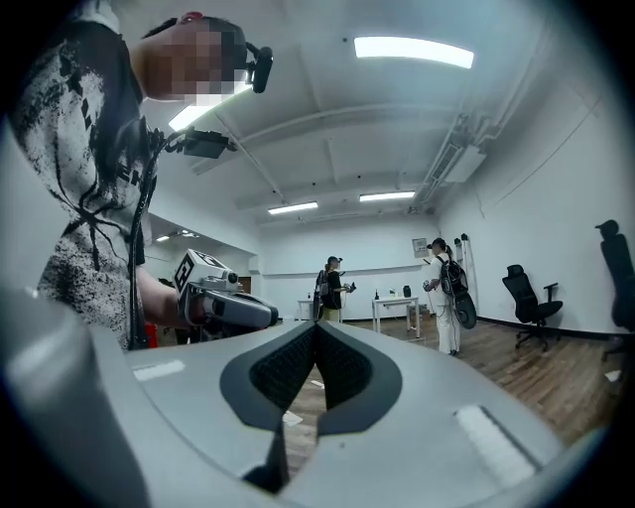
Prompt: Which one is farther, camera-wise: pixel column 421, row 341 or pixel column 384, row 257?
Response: Pixel column 384, row 257.

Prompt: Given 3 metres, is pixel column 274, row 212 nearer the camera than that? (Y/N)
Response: N.

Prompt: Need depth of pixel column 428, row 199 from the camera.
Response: 3.34 metres.

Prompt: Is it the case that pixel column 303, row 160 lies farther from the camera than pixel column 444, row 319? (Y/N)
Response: Y.

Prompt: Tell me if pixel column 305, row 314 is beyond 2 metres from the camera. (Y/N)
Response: Y.

